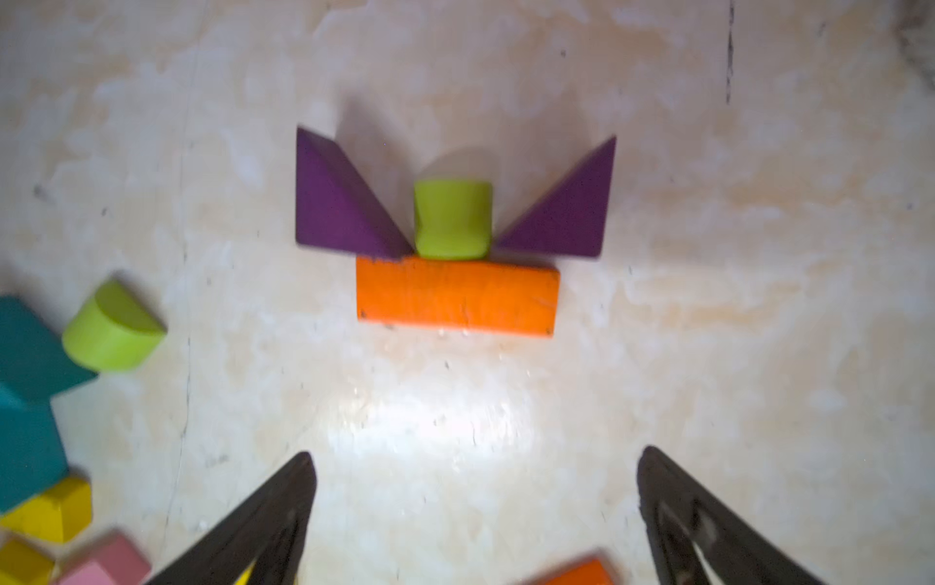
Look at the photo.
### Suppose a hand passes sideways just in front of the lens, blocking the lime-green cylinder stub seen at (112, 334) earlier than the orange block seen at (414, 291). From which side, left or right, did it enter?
Left

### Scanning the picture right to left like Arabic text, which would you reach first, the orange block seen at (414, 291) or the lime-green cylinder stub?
The orange block

